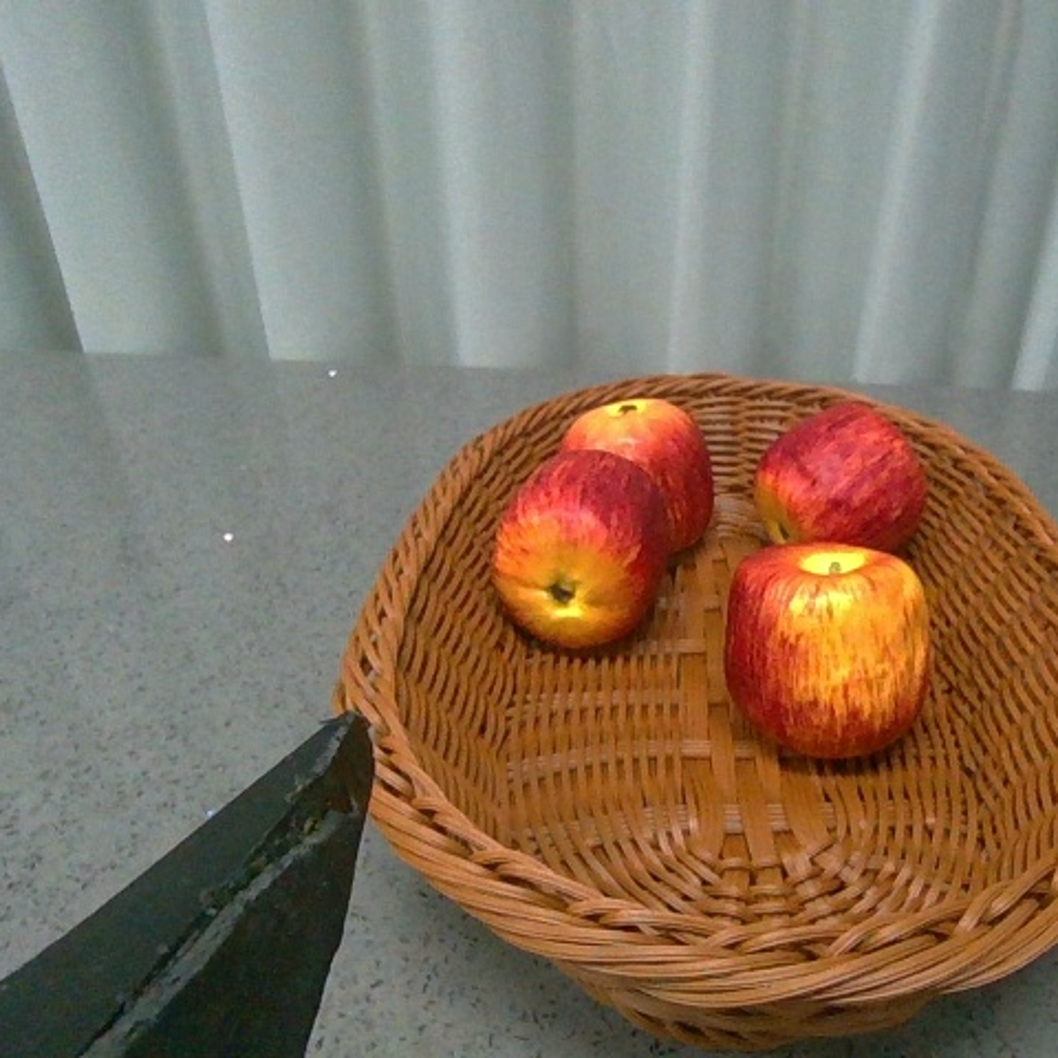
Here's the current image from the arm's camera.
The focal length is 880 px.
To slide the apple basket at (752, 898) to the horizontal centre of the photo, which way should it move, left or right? Left.
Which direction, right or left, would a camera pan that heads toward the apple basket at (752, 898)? Right.
